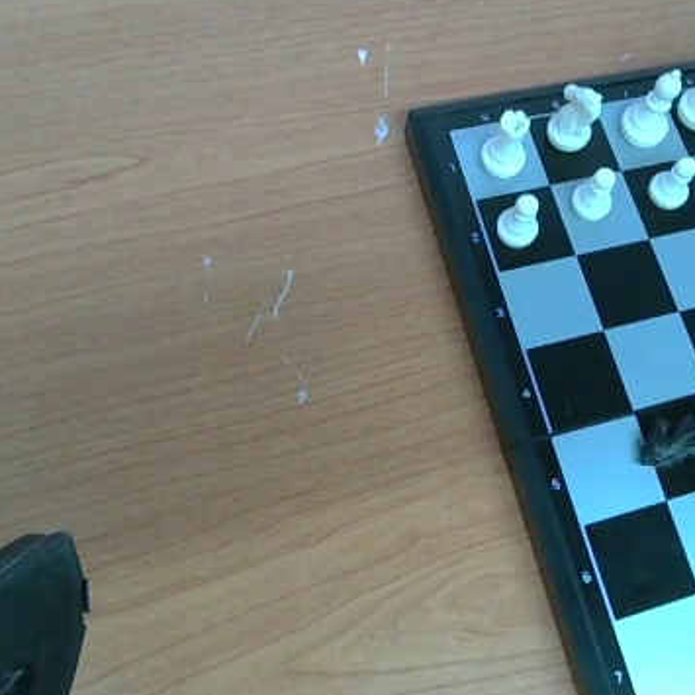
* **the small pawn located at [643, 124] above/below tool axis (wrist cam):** 7 mm up
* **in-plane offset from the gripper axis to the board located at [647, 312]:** 80 mm right / 52 mm down
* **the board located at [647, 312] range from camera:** 289 mm
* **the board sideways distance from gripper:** 80 mm right
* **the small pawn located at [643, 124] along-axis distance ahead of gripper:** 242 mm
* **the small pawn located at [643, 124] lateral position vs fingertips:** 85 mm right
